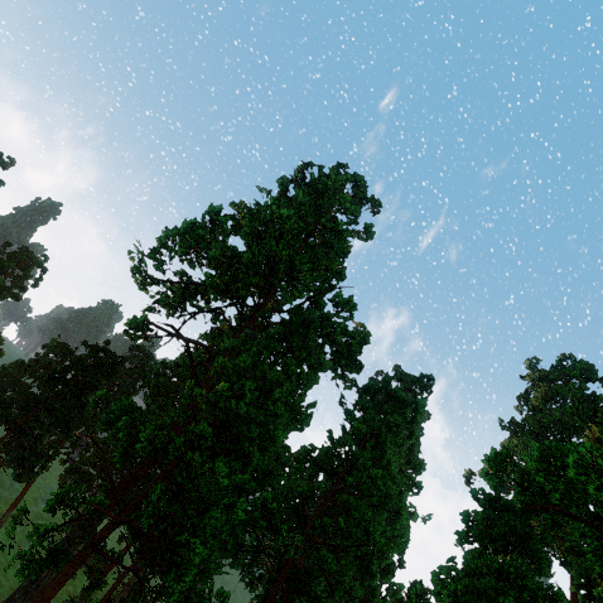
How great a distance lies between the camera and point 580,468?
495 inches

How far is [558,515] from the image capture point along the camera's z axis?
13.5 m

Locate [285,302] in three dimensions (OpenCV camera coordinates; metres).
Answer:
(-1.68, 0.16, 41.97)

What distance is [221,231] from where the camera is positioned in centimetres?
3441

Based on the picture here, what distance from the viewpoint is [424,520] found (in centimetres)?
3646

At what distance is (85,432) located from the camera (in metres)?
45.4

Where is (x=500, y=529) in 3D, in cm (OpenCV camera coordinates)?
(853, 982, 1671)

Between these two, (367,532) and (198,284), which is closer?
(367,532)

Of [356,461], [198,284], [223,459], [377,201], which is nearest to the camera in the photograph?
[223,459]

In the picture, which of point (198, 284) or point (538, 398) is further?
point (538, 398)

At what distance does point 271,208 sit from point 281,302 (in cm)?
1574

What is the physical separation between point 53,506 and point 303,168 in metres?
39.1

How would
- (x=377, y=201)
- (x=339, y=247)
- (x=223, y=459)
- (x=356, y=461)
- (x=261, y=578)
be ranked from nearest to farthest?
(x=223, y=459) < (x=356, y=461) < (x=261, y=578) < (x=339, y=247) < (x=377, y=201)

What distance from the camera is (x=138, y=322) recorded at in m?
32.6

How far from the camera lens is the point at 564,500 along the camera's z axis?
13.5 metres

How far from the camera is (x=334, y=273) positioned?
30832 mm

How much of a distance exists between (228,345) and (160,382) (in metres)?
18.6

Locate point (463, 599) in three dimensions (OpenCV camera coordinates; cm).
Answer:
(591, 1092, 1405)

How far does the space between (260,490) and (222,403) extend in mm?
4766

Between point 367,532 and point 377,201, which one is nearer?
point 367,532

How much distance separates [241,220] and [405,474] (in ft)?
95.8

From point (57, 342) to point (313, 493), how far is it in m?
39.5

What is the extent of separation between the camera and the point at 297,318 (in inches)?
1015
